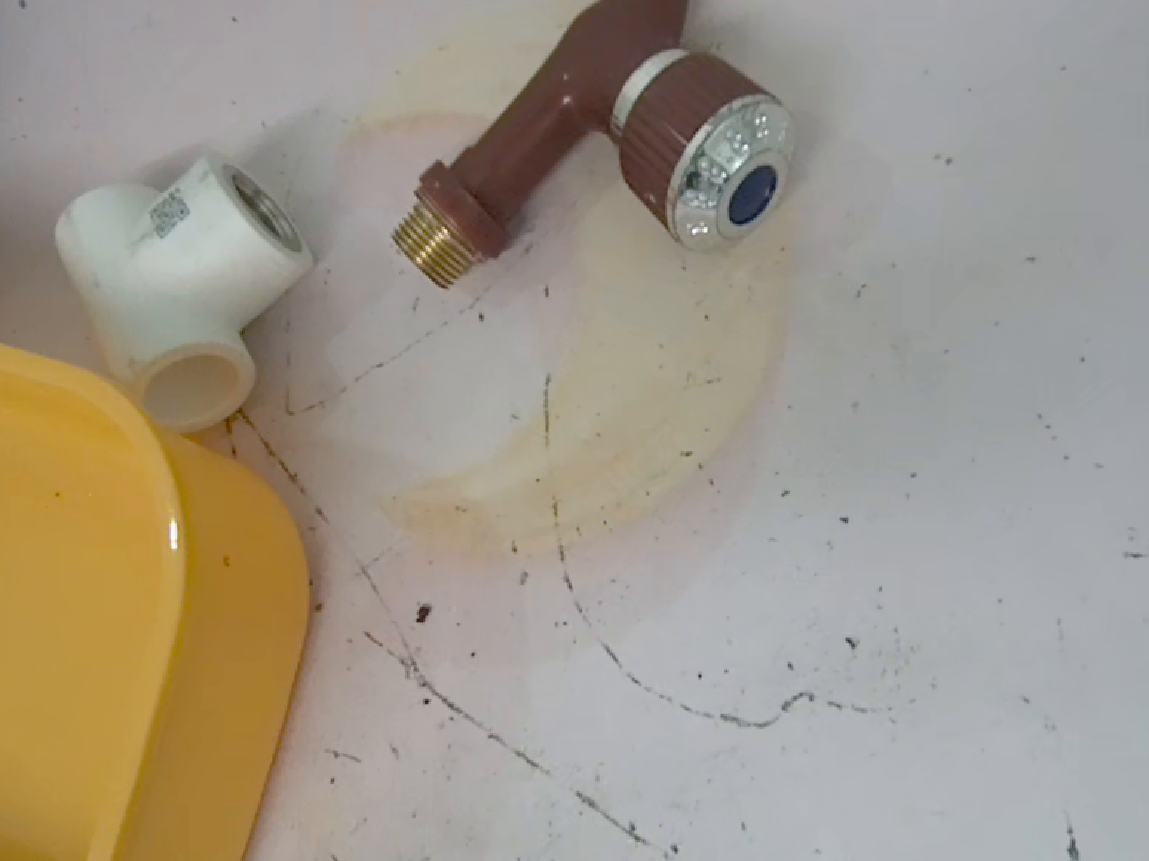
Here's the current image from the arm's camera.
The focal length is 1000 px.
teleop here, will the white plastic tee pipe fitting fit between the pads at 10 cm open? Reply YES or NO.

YES

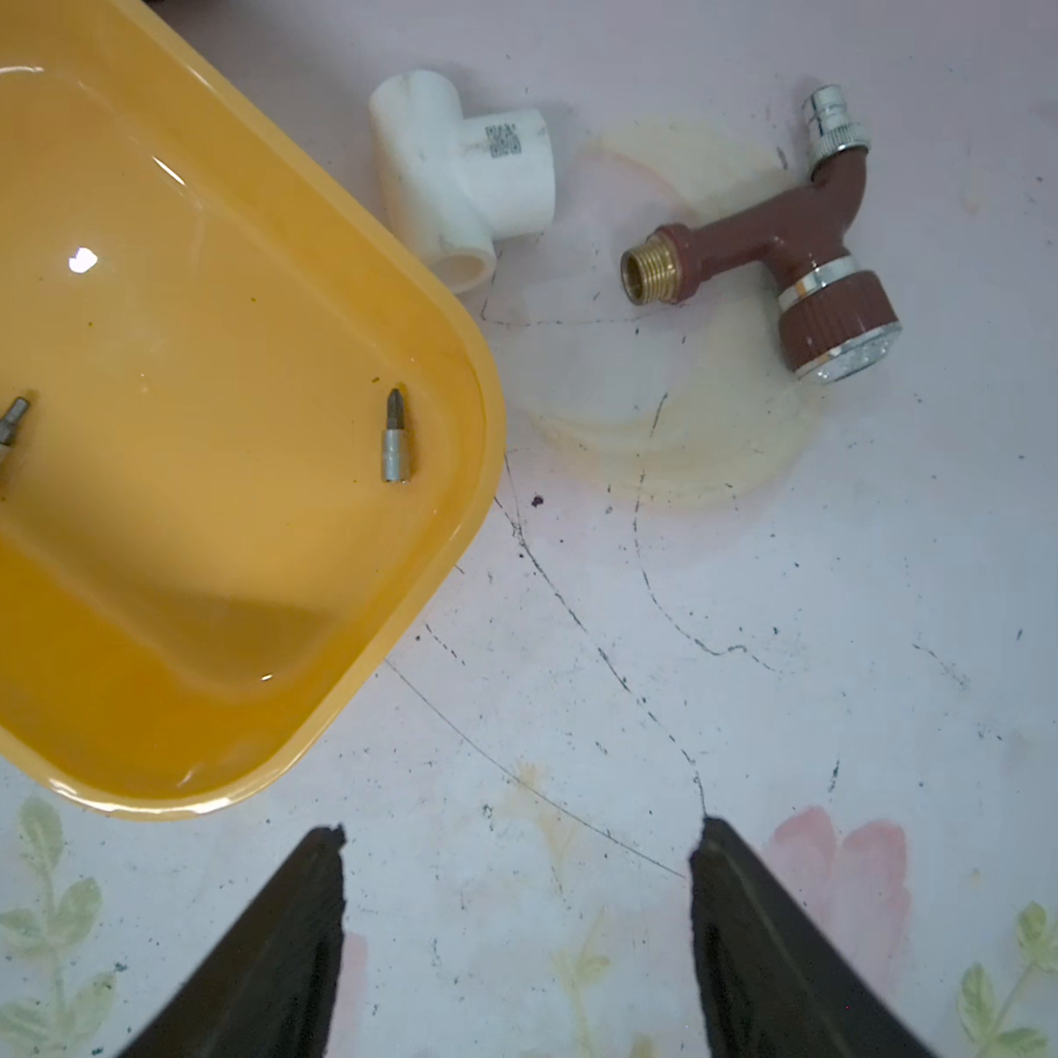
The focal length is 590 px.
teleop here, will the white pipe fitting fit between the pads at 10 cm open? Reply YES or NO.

YES

